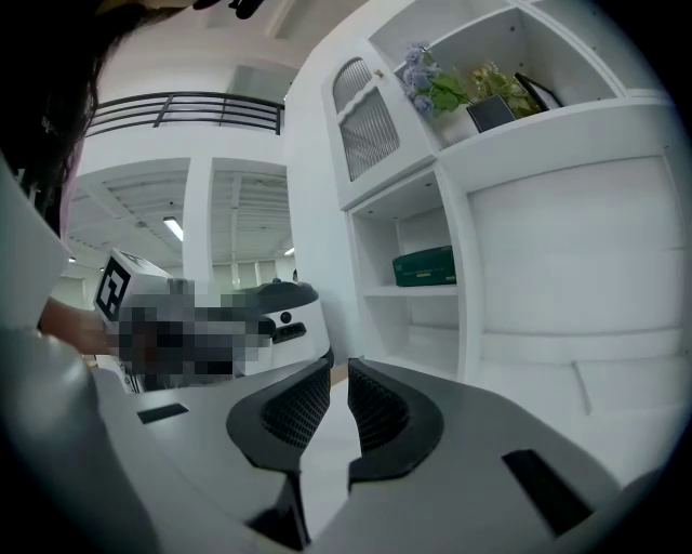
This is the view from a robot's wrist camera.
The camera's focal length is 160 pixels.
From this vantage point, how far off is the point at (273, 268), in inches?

225.5 inches

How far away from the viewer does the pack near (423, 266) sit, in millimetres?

355 millimetres

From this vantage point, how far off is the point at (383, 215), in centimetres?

51.9 centimetres

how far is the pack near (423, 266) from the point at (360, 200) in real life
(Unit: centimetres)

24.4 centimetres

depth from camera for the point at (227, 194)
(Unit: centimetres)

204.8 centimetres

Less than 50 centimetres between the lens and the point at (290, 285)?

no

